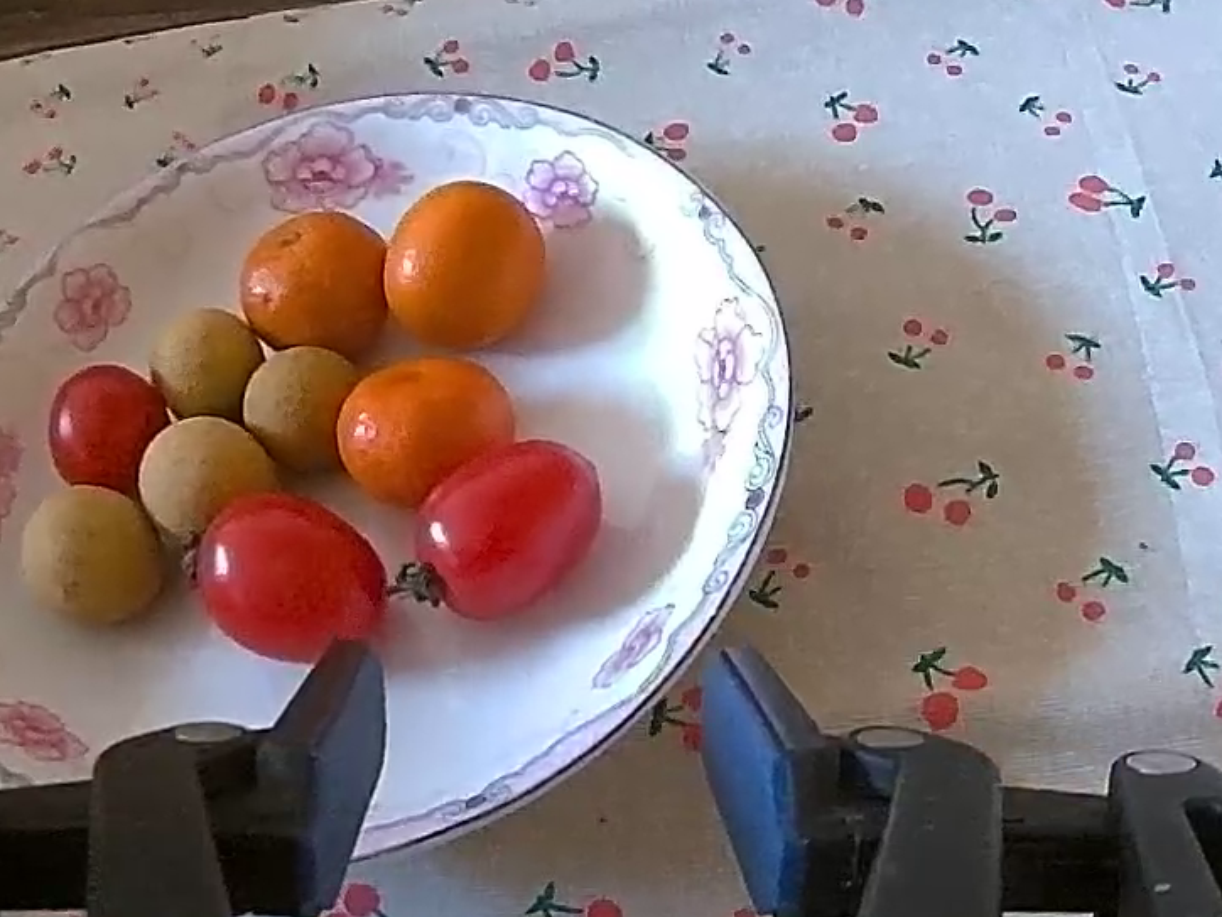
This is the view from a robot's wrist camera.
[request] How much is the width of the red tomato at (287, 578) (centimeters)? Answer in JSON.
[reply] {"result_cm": 4}
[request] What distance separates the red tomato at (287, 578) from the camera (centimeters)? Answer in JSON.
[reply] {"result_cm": 22}
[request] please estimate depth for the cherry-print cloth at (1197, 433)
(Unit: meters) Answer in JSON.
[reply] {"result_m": 0.23}
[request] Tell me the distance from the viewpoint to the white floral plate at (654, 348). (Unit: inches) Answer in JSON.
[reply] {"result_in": 10}
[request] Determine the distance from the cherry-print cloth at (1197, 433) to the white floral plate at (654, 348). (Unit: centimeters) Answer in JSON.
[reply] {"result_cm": 11}
